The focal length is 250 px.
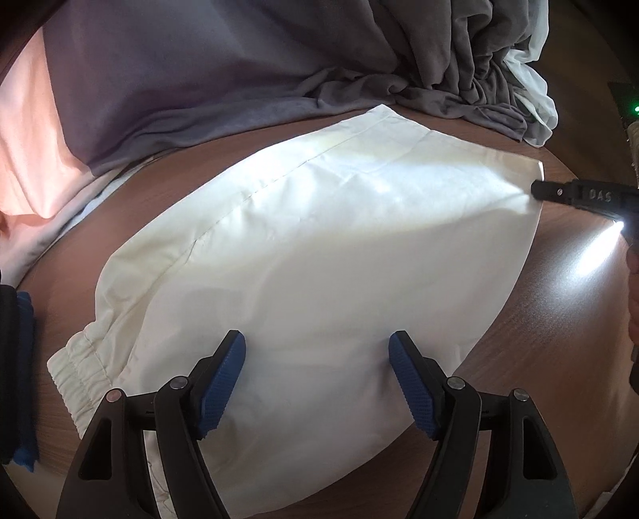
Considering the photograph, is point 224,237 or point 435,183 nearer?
point 224,237

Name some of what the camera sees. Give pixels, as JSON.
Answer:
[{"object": "elastic waistband", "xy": [83, 371]}]

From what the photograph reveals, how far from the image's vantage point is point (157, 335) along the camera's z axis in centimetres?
12.5

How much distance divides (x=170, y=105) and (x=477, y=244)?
376mm

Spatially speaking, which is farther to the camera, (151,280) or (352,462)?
(151,280)

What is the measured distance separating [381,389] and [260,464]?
7.2 cm

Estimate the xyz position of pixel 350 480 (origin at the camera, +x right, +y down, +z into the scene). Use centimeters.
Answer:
(1.5, 10.4, 8.8)

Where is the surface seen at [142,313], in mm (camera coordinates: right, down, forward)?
(-120, 31, 136)

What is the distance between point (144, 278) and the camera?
0.145 metres

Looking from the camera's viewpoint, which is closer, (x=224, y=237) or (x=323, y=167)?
(x=224, y=237)

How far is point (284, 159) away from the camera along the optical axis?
19.5 centimetres

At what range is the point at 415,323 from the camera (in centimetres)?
12.6

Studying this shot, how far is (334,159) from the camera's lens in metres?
0.199

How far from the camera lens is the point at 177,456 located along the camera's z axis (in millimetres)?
41

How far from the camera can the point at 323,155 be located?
20.2cm

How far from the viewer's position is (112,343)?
0.395 ft

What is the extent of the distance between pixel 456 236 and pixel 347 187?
3.47 inches

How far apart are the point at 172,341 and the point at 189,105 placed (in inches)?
12.04
